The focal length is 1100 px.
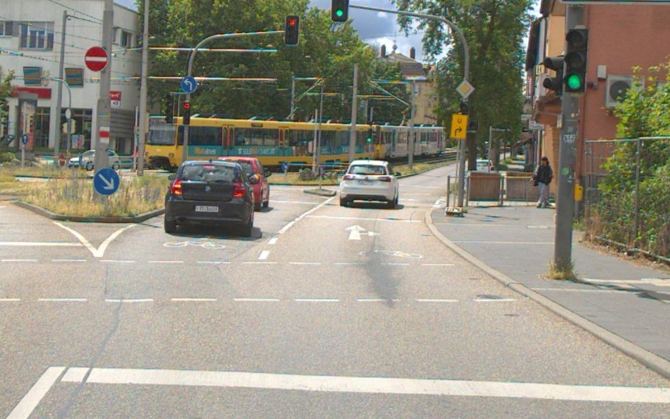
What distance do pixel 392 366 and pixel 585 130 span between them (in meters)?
20.2

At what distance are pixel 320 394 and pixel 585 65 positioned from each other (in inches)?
853

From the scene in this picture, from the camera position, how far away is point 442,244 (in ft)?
69.1

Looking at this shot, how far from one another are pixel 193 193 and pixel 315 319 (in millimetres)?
10376

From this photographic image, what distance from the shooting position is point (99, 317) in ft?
33.8

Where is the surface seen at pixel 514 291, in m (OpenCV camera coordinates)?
(2.19, 0.95, 13.74)

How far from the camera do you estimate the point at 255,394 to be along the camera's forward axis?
284 inches

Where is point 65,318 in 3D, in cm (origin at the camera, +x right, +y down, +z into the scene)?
(-250, 97, 1012)

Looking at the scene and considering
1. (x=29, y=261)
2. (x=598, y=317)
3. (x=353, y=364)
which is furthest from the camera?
(x=29, y=261)

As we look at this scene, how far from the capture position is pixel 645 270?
16346 millimetres

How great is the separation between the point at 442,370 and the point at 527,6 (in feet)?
167

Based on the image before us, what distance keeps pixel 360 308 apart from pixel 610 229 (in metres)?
11.0

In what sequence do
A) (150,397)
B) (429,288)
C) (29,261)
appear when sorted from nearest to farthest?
(150,397), (429,288), (29,261)

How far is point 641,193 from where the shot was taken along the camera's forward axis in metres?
19.4

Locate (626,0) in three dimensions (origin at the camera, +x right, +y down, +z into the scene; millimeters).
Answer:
(3827, -2629, 14743)

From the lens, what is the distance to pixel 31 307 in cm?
1071

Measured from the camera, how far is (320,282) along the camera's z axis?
13.9 m

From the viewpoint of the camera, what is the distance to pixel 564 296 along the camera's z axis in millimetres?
13024

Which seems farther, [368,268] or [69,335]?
[368,268]

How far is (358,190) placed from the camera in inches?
1401

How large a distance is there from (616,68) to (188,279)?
16.9m

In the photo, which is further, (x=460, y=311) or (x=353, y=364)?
(x=460, y=311)

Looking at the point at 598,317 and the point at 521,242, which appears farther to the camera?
the point at 521,242
